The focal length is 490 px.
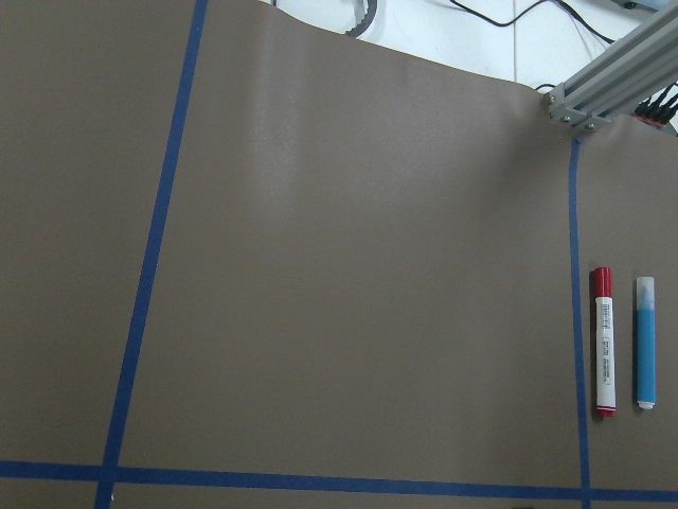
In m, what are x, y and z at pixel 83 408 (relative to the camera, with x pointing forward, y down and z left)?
(0.339, 0.105, 0.176)

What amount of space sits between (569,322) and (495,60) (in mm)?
383

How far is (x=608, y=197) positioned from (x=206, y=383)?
45.4 cm

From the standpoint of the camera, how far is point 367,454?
0.391m

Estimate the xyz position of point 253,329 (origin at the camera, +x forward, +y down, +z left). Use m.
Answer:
(0.386, 0.057, 0.067)

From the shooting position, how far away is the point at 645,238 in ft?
1.760

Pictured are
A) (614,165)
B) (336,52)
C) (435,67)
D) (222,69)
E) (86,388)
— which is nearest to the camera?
(86,388)

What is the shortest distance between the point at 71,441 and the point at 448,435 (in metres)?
0.287

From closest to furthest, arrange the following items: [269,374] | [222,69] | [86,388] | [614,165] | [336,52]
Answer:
1. [86,388]
2. [269,374]
3. [222,69]
4. [336,52]
5. [614,165]

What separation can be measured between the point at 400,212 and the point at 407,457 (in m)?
0.210

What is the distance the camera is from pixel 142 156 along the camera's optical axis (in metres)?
0.390

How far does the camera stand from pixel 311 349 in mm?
396

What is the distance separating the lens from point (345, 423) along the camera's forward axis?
0.391 metres

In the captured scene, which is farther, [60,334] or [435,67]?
[435,67]

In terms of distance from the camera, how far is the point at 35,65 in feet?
1.249

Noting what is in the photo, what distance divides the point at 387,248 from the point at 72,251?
250 millimetres

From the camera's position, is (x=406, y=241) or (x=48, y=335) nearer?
(x=48, y=335)

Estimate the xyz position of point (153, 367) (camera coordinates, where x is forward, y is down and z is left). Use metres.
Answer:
(0.358, 0.081, 0.135)

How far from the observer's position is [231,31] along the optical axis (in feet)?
1.436

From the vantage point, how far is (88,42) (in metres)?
0.397

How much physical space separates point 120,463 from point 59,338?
96mm

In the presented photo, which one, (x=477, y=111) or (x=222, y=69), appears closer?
(x=222, y=69)

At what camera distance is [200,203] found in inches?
15.59
